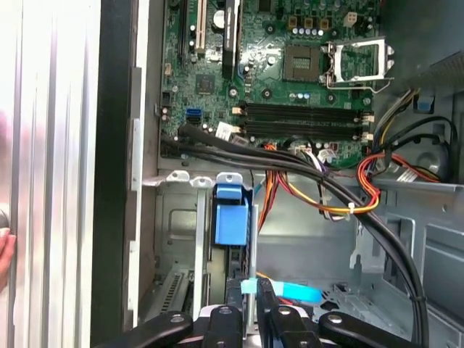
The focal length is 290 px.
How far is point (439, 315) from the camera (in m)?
0.22
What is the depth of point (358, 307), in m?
0.29
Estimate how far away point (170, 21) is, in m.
0.32
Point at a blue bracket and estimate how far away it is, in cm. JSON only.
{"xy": [233, 209], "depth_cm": 19.2}
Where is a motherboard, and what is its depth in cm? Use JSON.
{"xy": [247, 63], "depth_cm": 32.8}
